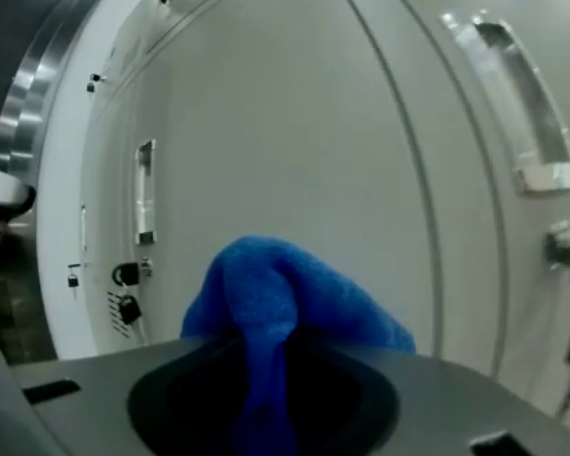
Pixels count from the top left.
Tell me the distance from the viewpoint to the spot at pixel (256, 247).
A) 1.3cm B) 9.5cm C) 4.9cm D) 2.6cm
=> B
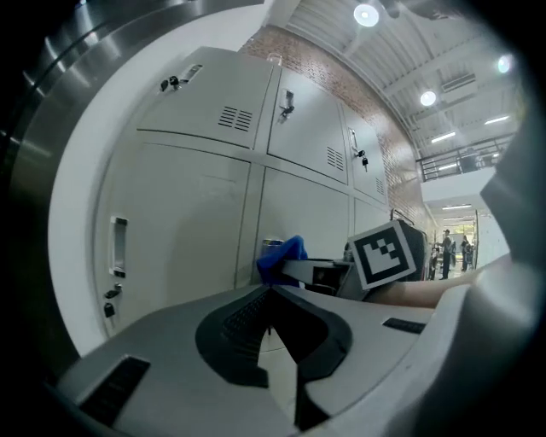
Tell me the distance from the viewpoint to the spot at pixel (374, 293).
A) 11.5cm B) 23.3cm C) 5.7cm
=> A
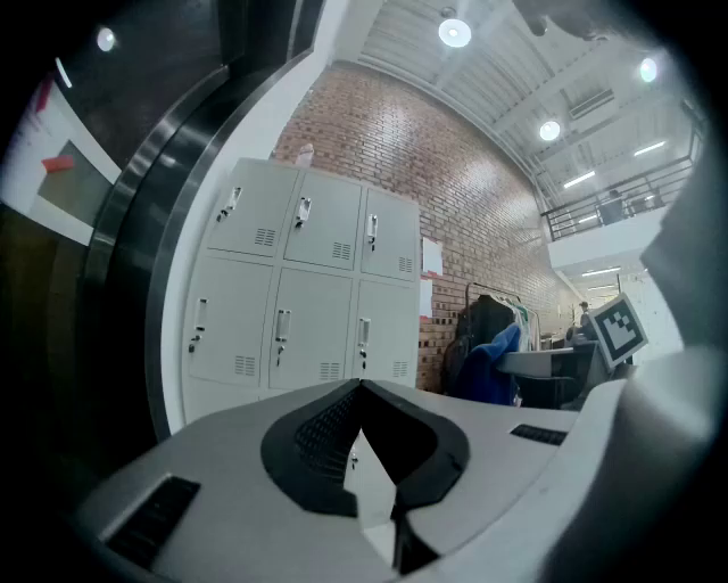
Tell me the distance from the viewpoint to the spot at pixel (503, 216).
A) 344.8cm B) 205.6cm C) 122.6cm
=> B
